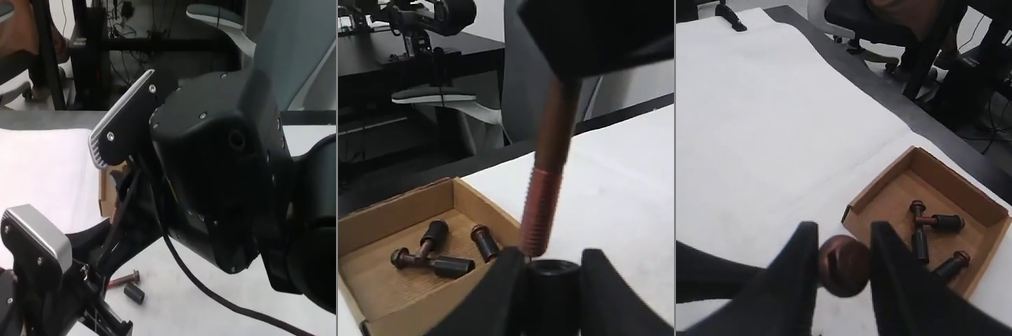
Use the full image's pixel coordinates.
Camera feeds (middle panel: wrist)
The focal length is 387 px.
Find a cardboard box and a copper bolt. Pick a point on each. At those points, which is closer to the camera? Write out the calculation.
Cardboard box: at (353, 225), depth ≈ 40.8 cm
Copper bolt: at (545, 168), depth ≈ 10.4 cm
Compare the depths: 10.4 < 40.8
Closer: copper bolt
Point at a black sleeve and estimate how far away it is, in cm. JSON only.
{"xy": [549, 315], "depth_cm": 11.0}
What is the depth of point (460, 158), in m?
2.148
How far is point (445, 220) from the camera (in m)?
0.452
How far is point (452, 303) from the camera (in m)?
0.325
